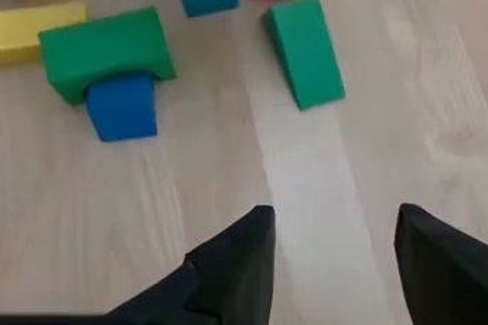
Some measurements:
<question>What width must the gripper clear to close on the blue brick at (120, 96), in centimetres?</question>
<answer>about 3.1 centimetres</answer>
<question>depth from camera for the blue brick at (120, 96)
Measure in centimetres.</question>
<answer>about 22.8 centimetres</answer>
